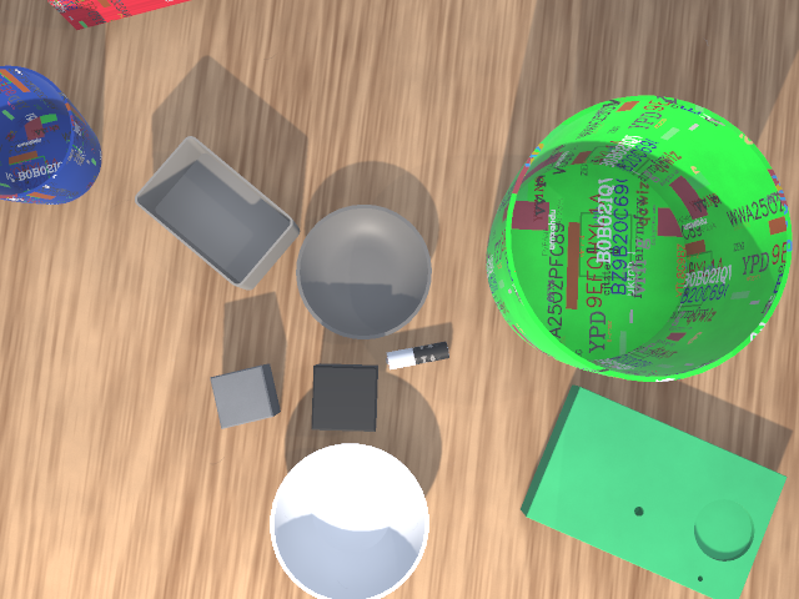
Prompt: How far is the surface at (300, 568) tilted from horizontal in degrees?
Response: about 65 degrees

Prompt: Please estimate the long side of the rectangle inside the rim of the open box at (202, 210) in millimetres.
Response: about 104 millimetres

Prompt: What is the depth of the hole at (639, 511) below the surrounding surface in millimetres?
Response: about 10 millimetres

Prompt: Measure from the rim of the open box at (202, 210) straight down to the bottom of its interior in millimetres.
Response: about 43 millimetres

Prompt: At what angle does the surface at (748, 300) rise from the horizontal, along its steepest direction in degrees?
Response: about 89 degrees

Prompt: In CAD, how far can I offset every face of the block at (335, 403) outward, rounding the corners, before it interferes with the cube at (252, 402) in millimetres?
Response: about 30 millimetres

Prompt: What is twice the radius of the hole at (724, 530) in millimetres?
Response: about 48 millimetres

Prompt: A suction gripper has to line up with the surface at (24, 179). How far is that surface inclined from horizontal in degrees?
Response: about 1 degree

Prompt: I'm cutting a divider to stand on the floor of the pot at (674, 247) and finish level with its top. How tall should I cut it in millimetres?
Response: about 137 millimetres

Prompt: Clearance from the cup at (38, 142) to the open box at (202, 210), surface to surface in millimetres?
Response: about 46 millimetres

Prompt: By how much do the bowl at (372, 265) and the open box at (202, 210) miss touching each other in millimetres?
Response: about 10 millimetres

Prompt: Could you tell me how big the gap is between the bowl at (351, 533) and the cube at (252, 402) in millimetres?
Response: about 40 millimetres

